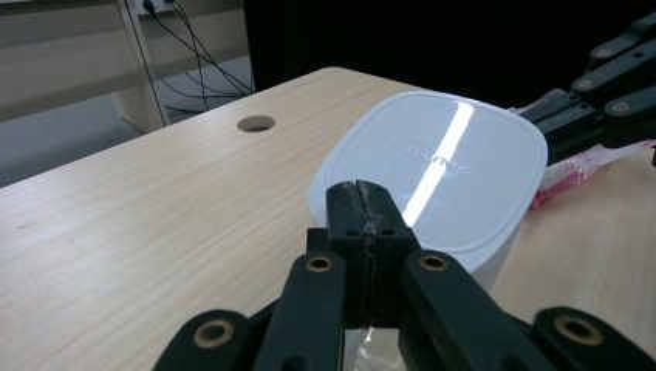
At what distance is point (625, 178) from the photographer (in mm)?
340

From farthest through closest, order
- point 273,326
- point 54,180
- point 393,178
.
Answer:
point 54,180
point 393,178
point 273,326

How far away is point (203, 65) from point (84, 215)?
5.089ft

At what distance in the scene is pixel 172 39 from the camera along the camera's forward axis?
1.503 metres

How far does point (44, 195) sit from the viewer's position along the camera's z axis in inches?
12.46

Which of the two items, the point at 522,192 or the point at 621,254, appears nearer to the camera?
the point at 522,192

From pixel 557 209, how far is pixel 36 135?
2408 millimetres

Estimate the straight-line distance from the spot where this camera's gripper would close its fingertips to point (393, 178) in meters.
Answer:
0.030

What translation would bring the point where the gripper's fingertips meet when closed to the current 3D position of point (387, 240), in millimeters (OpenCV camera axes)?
(4, 5, -35)

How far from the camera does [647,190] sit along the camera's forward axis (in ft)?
1.057

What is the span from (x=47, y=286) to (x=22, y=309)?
1.8 cm

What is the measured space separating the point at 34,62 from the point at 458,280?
5.474 feet

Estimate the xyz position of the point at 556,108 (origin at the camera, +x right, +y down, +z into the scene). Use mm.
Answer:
(110, -37, 161)

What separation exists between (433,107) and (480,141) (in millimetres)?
33

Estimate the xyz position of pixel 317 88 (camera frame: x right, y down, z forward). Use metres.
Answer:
(-0.017, -0.156, 0.541)

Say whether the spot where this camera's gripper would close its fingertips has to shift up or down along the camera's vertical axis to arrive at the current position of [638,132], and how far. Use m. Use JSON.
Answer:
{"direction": "up", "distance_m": 0.030}

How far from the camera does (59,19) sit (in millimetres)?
1214

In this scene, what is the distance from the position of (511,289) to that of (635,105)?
0.141m

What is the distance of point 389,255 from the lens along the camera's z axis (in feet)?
0.260

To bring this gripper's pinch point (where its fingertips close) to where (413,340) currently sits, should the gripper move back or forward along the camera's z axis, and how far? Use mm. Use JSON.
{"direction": "back", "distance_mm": 42}

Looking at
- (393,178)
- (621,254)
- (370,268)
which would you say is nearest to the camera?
(370,268)

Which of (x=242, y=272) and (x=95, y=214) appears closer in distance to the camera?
(x=242, y=272)

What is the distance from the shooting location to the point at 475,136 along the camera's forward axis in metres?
0.134

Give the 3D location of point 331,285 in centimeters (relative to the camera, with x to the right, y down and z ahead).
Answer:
(0.1, 1.9, 6.4)

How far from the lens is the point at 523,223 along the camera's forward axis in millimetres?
285

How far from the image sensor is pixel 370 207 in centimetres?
9.4

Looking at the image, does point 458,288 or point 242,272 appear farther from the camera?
point 242,272
